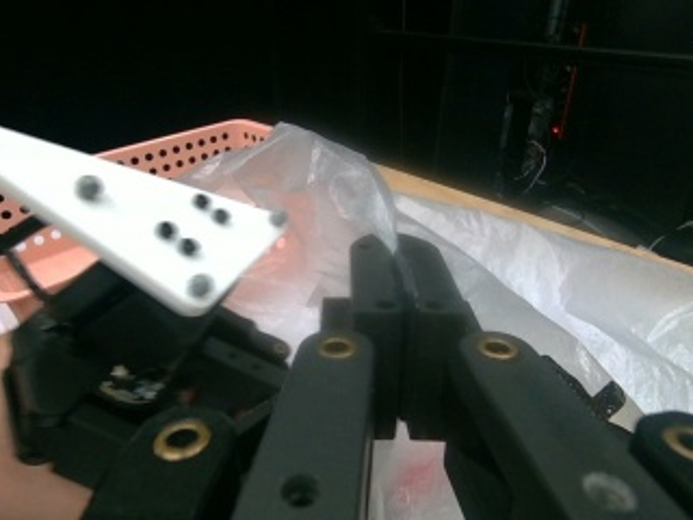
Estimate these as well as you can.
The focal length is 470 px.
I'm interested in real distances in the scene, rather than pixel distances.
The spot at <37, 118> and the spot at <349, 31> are 0.87 m apart.
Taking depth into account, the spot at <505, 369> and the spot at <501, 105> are 1.76 m apart.
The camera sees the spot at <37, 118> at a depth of 1.02 m.
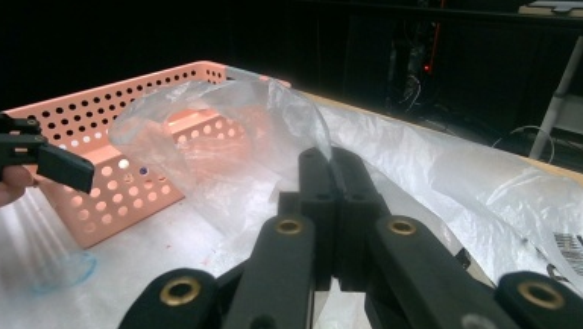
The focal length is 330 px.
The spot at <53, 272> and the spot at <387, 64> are 1.70 m apart.
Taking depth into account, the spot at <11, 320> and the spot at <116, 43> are 1.07 m apart.
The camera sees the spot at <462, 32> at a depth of 1.64 m.
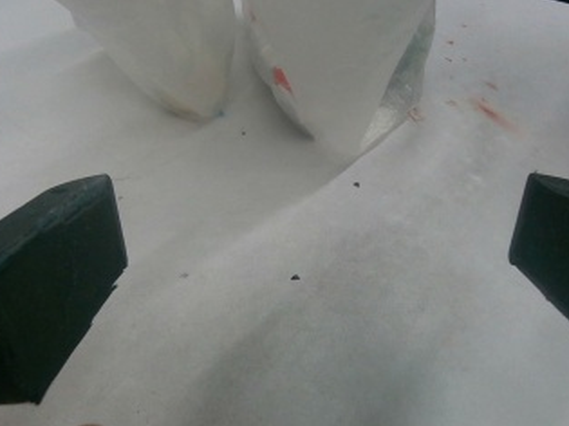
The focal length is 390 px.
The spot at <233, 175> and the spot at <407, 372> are 0.10 m apart.
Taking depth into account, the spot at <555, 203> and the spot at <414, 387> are 0.07 m apart.
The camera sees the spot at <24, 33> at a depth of 0.25 m.
